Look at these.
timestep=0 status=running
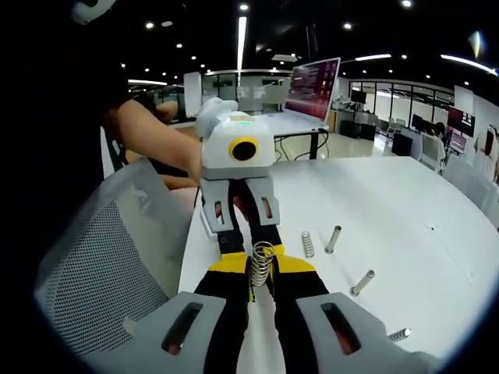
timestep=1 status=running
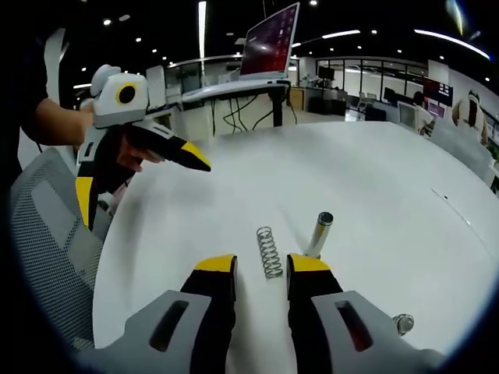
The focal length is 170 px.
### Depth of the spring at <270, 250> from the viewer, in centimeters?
roughly 14.5 centimetres

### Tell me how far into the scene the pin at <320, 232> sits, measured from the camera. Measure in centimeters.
roughly 11.0 centimetres

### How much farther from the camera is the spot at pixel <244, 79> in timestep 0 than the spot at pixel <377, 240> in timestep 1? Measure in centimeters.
473.2 centimetres

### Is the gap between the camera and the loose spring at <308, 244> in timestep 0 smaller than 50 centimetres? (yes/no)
yes

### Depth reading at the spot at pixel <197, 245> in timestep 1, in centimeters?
roughly 15.7 centimetres

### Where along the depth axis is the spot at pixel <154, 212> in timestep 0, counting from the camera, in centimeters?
roughly 25.3 centimetres

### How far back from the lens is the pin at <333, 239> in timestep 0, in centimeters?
roughly 23.7 centimetres

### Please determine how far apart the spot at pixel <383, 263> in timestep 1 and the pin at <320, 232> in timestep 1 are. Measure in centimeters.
roughly 9.3 centimetres

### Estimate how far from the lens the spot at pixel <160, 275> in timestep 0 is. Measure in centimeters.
roughly 20.1 centimetres

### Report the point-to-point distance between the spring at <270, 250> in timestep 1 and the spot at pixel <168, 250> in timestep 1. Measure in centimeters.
roughly 10.9 centimetres

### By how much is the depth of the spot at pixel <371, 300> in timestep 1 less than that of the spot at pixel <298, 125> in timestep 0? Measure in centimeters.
41.0 centimetres

